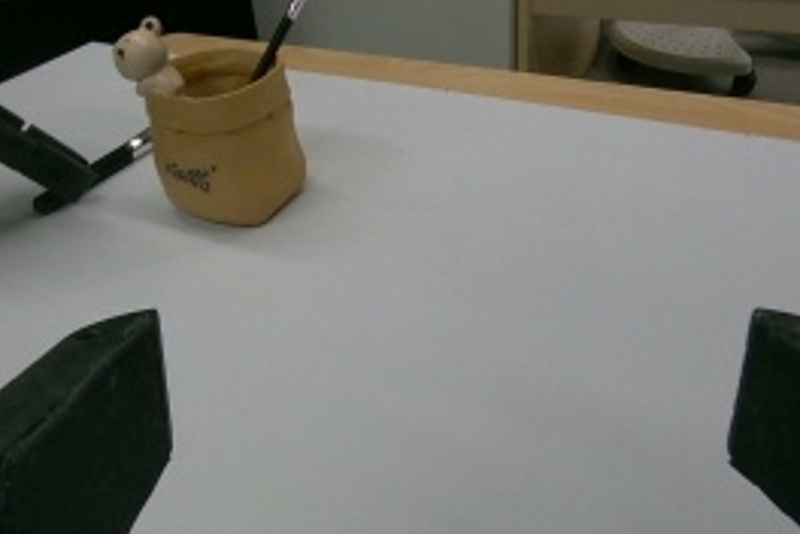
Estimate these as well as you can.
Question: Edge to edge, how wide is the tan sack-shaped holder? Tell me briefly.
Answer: Roughly 7.3 cm.

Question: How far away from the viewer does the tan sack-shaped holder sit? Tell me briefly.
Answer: Somewhere near 33.7 cm.

